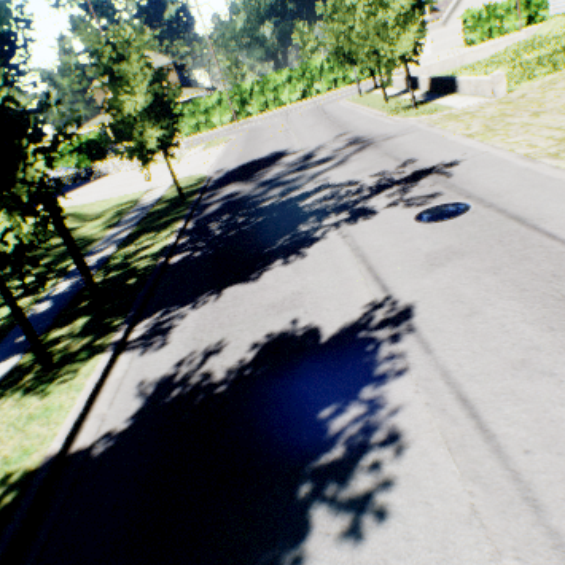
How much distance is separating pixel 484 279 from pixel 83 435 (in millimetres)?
5861

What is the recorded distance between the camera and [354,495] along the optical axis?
4.39 metres

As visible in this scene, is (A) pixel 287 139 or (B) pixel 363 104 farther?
(B) pixel 363 104

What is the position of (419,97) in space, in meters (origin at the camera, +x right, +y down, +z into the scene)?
(7.31, -9.76, 26.67)

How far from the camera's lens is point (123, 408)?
7.13 m

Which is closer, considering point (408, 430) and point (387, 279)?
point (408, 430)

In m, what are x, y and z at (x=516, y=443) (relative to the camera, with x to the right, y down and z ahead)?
(2.05, 1.40, 4.30)

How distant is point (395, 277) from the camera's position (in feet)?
26.5

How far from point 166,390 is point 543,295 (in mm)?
5174

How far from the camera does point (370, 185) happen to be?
13.7 m

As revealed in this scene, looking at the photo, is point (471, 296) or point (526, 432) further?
point (471, 296)

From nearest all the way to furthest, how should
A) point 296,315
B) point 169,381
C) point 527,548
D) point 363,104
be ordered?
point 527,548 → point 169,381 → point 296,315 → point 363,104

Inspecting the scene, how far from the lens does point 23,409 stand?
782 centimetres

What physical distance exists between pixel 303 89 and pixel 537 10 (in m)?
24.6

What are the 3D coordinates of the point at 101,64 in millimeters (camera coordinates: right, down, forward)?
(-5910, -7170, 17281)

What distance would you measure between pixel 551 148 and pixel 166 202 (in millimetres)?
14294

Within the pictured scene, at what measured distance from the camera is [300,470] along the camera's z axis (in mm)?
4891

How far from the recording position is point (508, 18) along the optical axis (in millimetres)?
50006

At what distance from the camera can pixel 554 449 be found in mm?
4109

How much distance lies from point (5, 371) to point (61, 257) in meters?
9.05

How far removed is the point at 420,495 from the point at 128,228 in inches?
634

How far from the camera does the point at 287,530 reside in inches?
169

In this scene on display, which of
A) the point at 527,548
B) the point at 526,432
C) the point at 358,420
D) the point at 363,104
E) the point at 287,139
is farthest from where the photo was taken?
the point at 363,104
